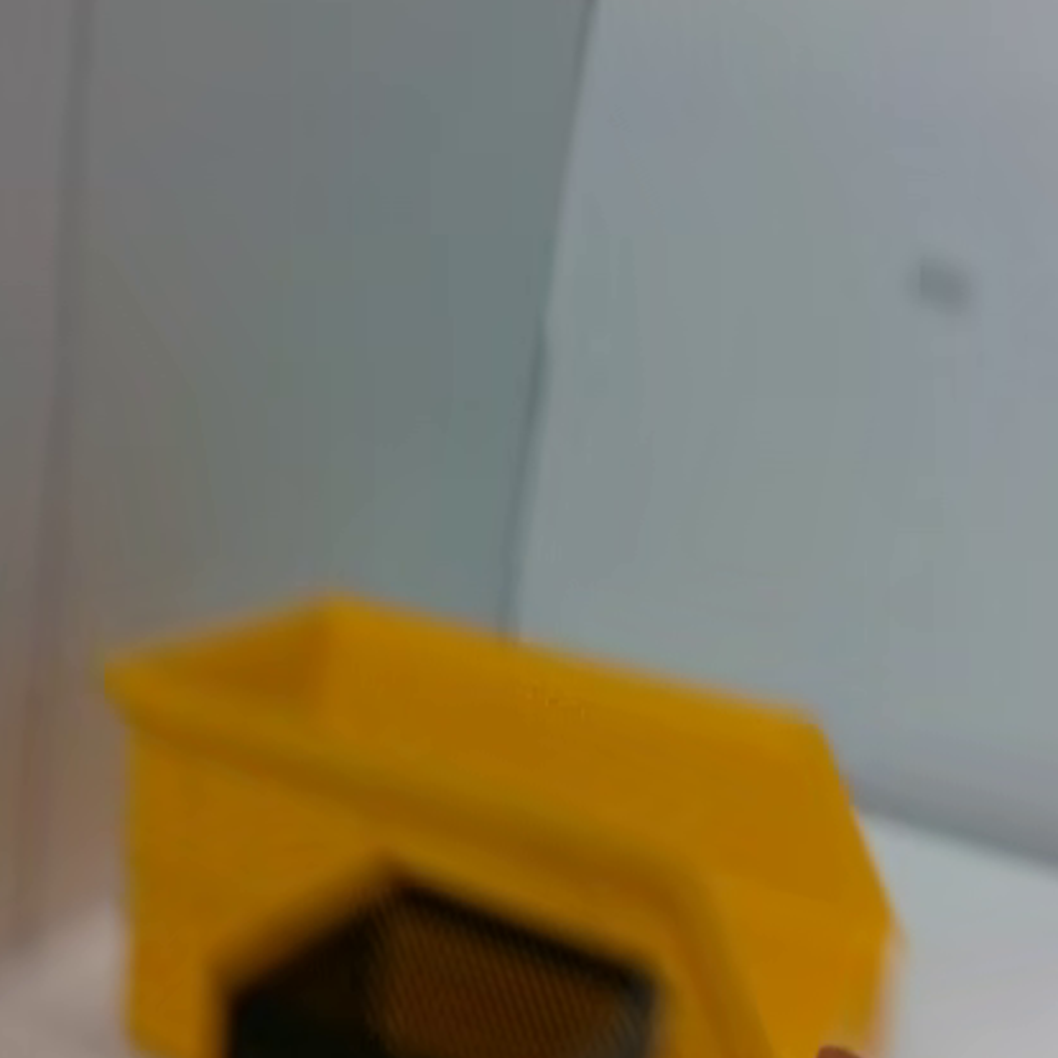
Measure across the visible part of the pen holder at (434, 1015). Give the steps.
Physical size ≈ 8.8 cm
Edges: (228, 1005), (653, 1005)
Apparent size = 653 - 228 = 425 px
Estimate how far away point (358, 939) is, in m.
0.36
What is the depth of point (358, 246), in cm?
64.6
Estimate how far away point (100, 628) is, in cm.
53.7
